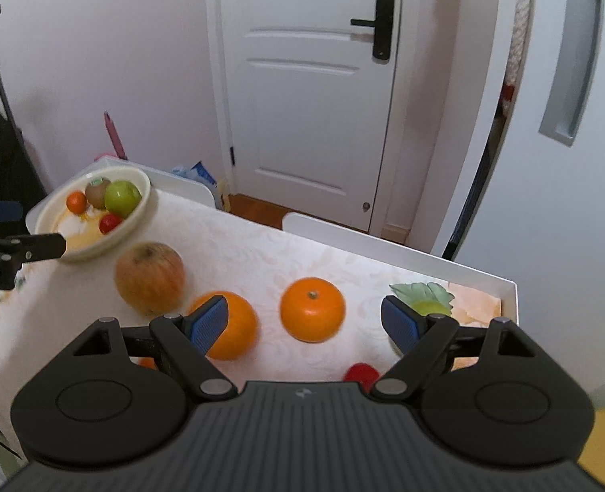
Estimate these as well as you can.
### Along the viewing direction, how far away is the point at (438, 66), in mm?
799

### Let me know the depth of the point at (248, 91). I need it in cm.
118.3

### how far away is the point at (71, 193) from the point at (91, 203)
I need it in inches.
1.7

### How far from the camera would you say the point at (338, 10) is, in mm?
804

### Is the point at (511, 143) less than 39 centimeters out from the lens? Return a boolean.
true

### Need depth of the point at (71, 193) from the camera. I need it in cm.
35.6

